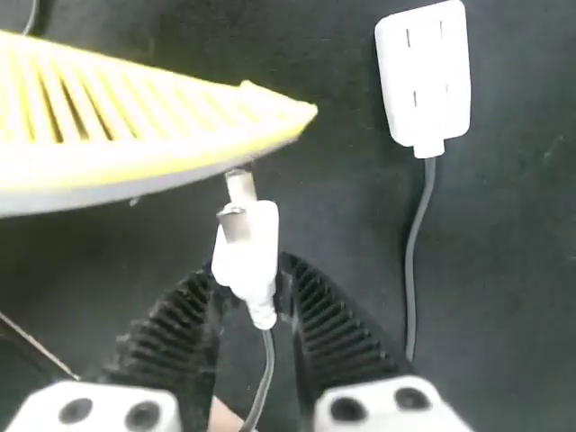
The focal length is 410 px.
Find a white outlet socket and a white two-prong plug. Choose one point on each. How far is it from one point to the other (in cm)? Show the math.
White outlet socket: at (423, 73), depth ~ 15.5 cm
White two-prong plug: at (245, 247), depth ~ 11.5 cm
Gap in the image plane ~ 8.9 cm
Depth gap = 15.5 - 11.5 = 4.0 cm
Total distance = sqrt(gap in the image plane**2 + depth gap**2) = sqrt(8.9**2 + 4.0**2) = 9.8 cm
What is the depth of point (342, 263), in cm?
21.0
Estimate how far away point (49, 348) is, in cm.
23.1
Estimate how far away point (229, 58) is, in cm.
17.3
